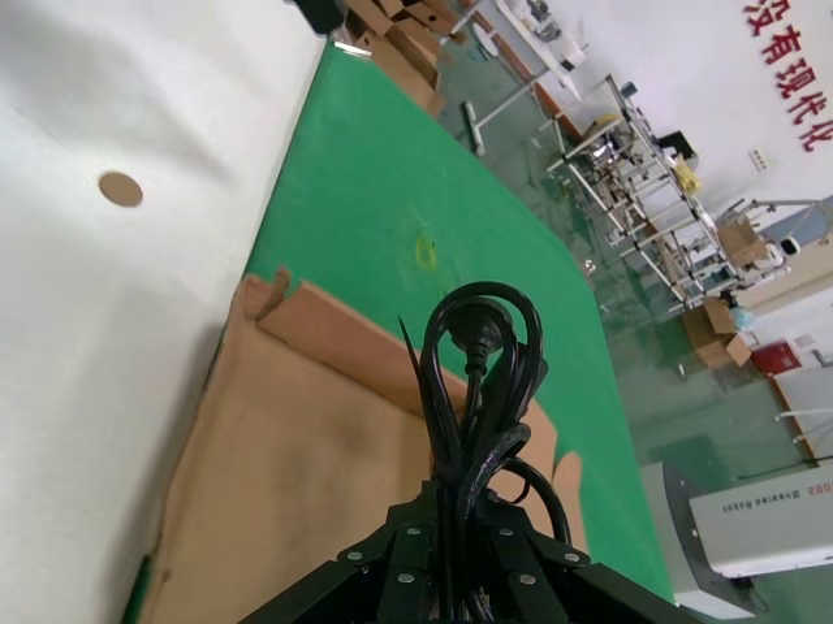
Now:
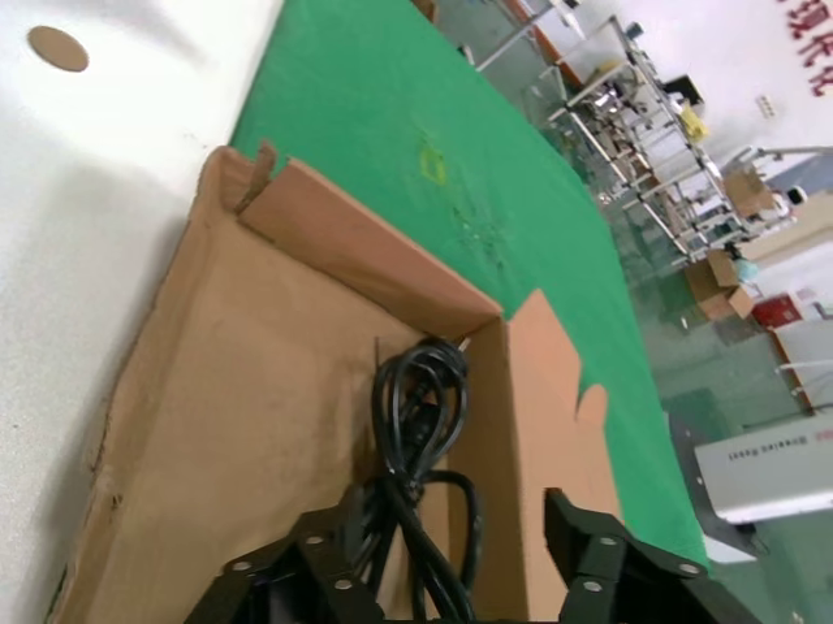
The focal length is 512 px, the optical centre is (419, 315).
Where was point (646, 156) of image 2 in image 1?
[642, 206]
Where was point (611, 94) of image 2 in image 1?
[608, 146]
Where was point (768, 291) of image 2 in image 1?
[766, 339]
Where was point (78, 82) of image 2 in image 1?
[135, 215]
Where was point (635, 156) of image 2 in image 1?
[632, 206]
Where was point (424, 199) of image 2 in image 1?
[417, 286]
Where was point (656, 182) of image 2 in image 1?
[654, 230]
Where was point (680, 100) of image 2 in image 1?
[673, 155]
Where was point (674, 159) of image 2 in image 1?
[670, 209]
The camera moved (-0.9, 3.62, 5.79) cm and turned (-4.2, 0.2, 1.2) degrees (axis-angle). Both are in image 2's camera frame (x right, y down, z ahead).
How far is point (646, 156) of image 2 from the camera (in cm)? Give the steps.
Match in image 1: (642, 206)
Lens distortion: small
Corrected for the turn = (642, 206) rotated by (4.2, -0.2, -1.2) degrees = (641, 162)
Disparity in y = 162 - 156 = 6 px, too small to triangulate
Estimated depth: about 438.1 cm
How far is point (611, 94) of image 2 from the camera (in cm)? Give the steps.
Match in image 1: (608, 146)
Lens distortion: small
Corrected for the turn = (608, 146) rotated by (4.2, -0.2, -1.2) degrees = (607, 99)
Disparity in y = 99 - 94 = 5 px, too small to triangulate
Estimated depth: about 442.9 cm
